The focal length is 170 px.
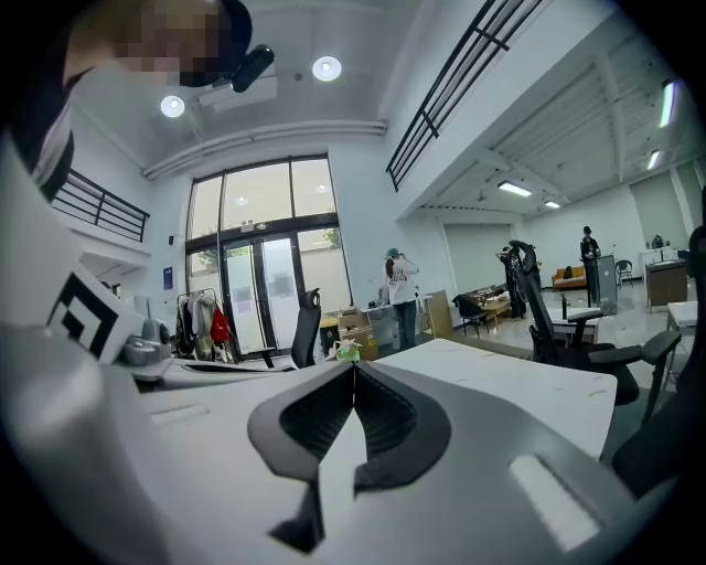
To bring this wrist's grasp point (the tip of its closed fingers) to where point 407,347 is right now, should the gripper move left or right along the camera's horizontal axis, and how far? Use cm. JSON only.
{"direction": "right", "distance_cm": 82.2}

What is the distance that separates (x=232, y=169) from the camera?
10.112 ft

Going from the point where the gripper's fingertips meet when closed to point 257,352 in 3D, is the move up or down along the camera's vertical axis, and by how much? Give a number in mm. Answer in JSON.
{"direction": "down", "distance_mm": 592}

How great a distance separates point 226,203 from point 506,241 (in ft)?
24.081

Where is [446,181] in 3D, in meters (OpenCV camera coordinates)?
(1.332, -1.445, 2.059)

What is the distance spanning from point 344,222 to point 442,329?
2.923 m

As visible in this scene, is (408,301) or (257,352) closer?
(257,352)

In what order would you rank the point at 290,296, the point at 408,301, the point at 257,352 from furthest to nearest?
the point at 290,296 > the point at 408,301 > the point at 257,352

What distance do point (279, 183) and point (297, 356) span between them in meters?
3.646

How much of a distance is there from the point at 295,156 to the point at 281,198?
4.044ft

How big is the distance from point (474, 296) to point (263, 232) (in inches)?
186.79

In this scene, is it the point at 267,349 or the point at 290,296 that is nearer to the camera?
the point at 267,349

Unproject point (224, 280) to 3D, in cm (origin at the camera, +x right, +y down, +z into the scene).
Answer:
(-263.4, 1.6, 285.8)

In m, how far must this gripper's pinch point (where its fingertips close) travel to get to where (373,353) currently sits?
2.411

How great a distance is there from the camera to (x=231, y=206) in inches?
118.81

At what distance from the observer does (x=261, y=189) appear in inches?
125.07

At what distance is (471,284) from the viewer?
344.8 cm

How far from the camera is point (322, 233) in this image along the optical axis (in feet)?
10.972

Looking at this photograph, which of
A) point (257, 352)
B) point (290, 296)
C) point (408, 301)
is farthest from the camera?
point (290, 296)

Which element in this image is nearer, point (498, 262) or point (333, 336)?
point (333, 336)

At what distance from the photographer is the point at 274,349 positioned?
1456 millimetres

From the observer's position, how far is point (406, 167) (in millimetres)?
2747

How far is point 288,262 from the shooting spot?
3.146 m

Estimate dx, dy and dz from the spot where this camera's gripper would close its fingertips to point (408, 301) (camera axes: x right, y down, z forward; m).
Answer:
(0.811, 0.275, 2.326)

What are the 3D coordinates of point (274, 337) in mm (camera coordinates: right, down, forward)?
(-1566, 1103, 2943)

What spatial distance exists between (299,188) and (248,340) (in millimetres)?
3371

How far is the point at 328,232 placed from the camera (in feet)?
11.041
